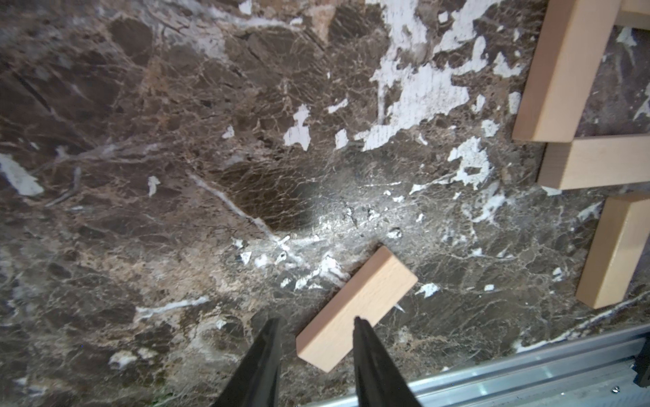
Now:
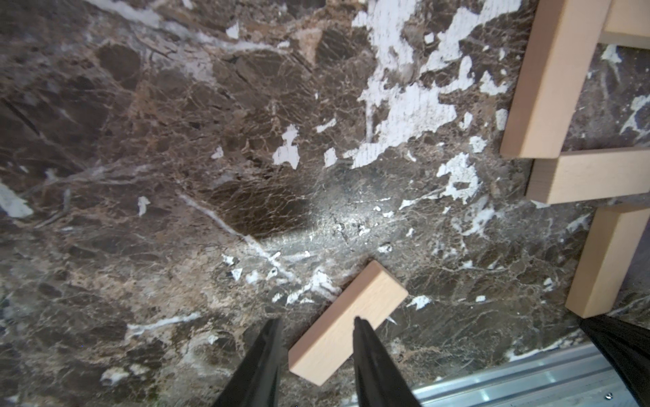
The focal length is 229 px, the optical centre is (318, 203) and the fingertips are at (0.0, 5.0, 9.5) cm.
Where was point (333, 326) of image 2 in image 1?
[341, 312]
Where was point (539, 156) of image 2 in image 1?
[552, 140]
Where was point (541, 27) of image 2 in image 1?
[557, 7]
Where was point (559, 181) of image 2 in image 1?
[572, 166]
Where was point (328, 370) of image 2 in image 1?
[335, 357]
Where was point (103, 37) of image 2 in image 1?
[115, 10]
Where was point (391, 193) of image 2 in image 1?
[402, 177]
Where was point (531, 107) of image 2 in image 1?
[545, 89]
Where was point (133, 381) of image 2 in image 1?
[141, 365]
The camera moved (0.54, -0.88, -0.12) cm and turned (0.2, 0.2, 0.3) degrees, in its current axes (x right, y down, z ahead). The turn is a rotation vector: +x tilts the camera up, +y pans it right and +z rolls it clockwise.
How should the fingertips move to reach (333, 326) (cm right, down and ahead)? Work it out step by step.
Match in image 1: (341, 312)
Lens distortion: small, but non-square pixels can throw off triangulation
Estimated depth ≈ 14.8 cm
Right of the camera ≈ 1.0 cm
Down from the camera ≈ 7.4 cm
Offset = (right, down, depth) - fingertips = (1.0, 7.4, 14.8) - (0.0, 5.0, 9.5) = (1.0, 2.4, 5.3) cm
If I closed now, would that point be between the fingertips? no
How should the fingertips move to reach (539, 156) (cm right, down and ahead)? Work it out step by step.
Match in image 1: (552, 140)
Lens distortion: small
Without the rotation = (552, 140) rotated by (-0.2, -0.2, -0.3) degrees = (550, 140)
Disparity in y = 140 - 156 = -16 px
Pixels from centre = 140 - 203 = -63 px
Depth = (focal length · move down - pixels from centre · move ahead) / disparity = (229 · (-0.88) - (-63) · (-0.12)) / (-16) = (-201.52 - 7.56) / (-16) = -209.08 / (-16) = 13.1 cm
Right of the camera ≈ 12.7 cm
Down from the camera ≈ -2.5 cm
Offset = (right, down, depth) - fingertips = (12.7, -2.5, 13.1) - (0.0, 5.0, 9.5) = (12.7, -7.5, 3.6) cm
If I closed now, would that point be between the fingertips? no
